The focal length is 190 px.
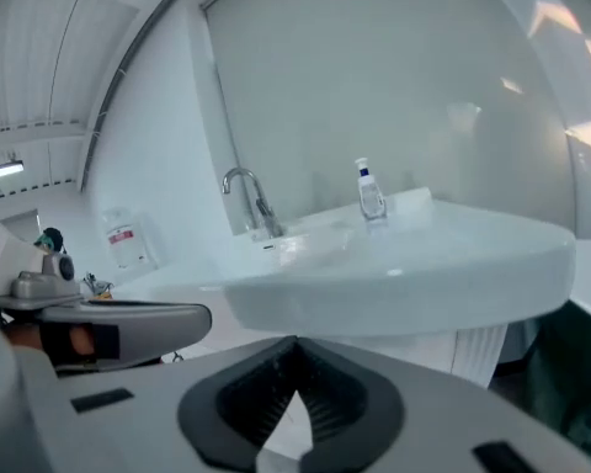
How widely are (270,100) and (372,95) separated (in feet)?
1.511

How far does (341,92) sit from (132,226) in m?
1.683

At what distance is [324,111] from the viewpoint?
0.689 m

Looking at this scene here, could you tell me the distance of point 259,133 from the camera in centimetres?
83.7

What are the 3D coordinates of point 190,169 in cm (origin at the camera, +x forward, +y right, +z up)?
(89.6, -56.0, 36.2)

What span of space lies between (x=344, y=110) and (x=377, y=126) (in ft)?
0.488

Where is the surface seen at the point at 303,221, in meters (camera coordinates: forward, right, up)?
(0.647, 0.027, 0.054)

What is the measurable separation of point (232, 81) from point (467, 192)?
123.6cm

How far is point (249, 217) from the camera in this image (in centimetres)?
94.2

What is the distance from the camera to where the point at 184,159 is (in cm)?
90.6

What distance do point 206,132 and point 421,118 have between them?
93.6 centimetres

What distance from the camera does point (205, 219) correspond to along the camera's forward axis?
920 millimetres

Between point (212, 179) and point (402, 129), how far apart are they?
0.838m

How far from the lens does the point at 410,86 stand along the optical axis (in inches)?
20.80

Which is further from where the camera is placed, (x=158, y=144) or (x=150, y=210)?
(x=150, y=210)

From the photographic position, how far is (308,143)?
749mm

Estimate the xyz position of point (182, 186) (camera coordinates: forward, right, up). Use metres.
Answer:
(0.955, -0.638, 0.288)

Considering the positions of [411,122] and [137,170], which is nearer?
[411,122]

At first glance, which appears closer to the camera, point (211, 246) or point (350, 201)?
point (350, 201)

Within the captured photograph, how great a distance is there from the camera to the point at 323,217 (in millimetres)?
612

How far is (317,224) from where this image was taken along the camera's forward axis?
610mm

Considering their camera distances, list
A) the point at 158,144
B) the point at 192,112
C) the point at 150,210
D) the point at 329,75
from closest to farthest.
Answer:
the point at 329,75, the point at 192,112, the point at 158,144, the point at 150,210

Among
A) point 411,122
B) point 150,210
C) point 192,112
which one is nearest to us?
point 411,122
